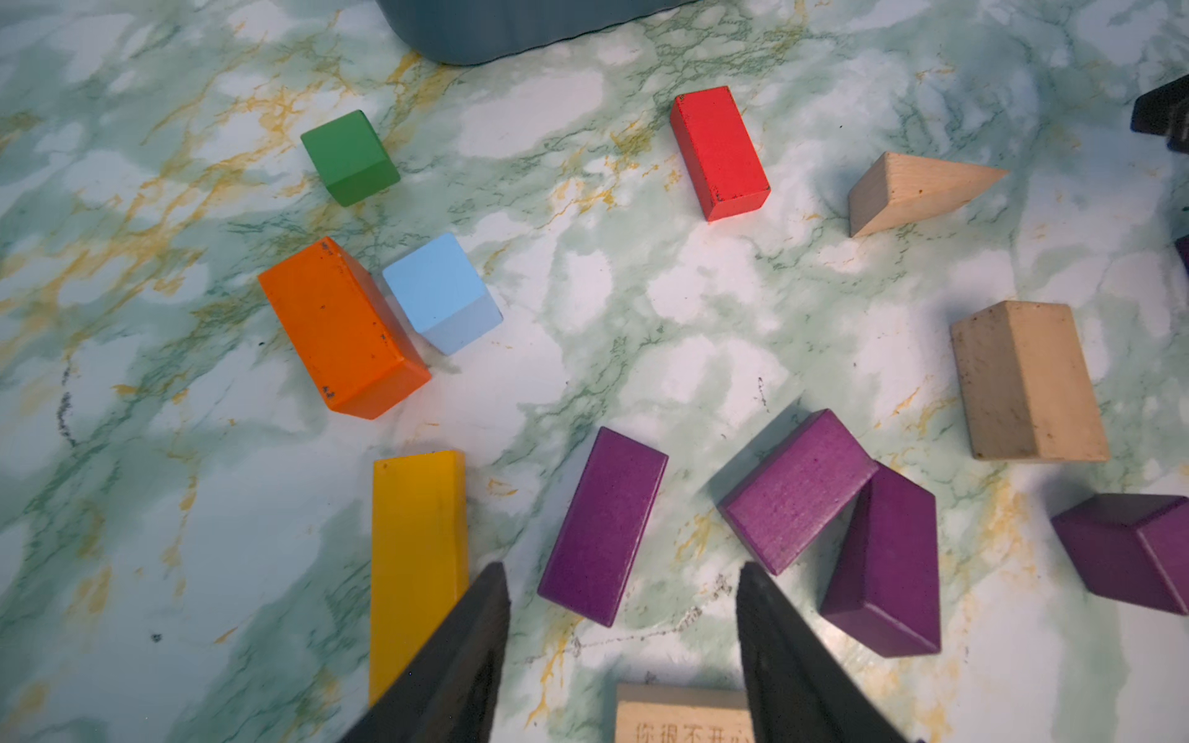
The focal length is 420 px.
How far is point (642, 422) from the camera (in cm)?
18.0
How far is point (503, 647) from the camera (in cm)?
9.5
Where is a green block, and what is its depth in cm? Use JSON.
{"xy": [344, 148], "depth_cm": 18.9}
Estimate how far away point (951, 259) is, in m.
0.210
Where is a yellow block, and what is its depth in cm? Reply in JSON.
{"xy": [418, 486], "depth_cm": 15.3}
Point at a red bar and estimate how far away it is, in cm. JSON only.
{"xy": [724, 166], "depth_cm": 19.9}
